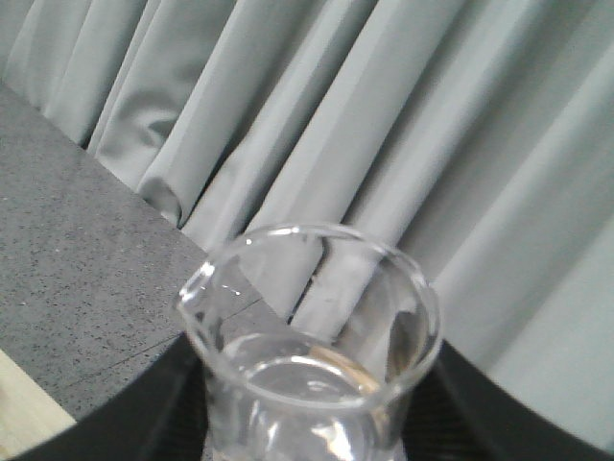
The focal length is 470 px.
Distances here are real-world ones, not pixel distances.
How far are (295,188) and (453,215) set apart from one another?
0.630ft

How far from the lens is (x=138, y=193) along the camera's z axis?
27.64 inches

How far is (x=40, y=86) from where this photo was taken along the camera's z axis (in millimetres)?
758

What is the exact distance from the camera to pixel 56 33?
72.4 centimetres

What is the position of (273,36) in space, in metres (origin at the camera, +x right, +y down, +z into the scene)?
(-0.047, -0.236, 0.604)

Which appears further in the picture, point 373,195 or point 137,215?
point 137,215

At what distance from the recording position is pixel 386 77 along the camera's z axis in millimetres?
531

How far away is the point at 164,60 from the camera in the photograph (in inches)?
25.88

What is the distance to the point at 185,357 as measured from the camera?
9.1 cm

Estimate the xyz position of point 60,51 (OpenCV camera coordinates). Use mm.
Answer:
(-385, -260, 731)

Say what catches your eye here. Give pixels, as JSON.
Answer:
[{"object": "clear glass beaker", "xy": [312, 336]}]

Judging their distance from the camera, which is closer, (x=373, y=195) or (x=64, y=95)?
(x=373, y=195)

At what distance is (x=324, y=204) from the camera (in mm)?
580

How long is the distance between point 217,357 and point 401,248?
1.675 ft

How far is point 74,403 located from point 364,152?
1.257ft

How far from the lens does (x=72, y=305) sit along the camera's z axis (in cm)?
44.3

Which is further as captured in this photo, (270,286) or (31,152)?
(31,152)
